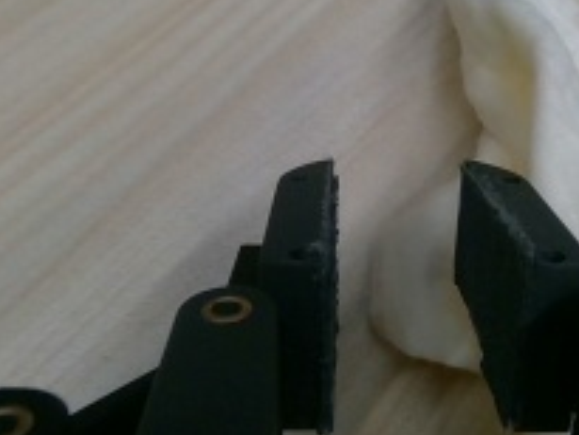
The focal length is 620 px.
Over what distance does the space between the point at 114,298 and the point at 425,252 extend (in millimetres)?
63

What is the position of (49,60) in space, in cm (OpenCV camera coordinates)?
(-5.7, -3.8, 15.0)

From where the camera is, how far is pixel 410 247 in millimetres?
114

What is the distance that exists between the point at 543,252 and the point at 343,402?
0.192ft

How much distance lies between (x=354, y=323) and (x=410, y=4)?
0.083 metres

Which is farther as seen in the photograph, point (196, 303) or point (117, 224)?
point (117, 224)

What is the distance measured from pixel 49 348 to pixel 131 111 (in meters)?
0.054

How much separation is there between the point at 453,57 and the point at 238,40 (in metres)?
0.053

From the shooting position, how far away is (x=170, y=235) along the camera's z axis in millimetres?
132

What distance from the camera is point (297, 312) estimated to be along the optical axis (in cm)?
7.7

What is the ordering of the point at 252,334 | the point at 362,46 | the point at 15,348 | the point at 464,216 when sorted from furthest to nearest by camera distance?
the point at 362,46
the point at 15,348
the point at 464,216
the point at 252,334

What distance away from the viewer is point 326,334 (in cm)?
8.0

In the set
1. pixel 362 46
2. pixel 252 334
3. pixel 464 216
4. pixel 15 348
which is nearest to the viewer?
pixel 252 334

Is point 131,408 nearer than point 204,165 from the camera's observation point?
Yes

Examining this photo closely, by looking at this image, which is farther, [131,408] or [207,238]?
[207,238]

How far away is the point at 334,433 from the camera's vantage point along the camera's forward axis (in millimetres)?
117

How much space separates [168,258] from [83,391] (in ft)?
0.096

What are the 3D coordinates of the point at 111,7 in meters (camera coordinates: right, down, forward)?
(-0.044, -0.053, 0.155)

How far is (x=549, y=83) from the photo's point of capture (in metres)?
0.114

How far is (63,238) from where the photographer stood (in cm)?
13.3

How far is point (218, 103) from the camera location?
143mm

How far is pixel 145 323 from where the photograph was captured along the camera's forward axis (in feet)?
0.413

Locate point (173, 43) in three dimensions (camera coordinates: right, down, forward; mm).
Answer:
(-28, -43, 150)
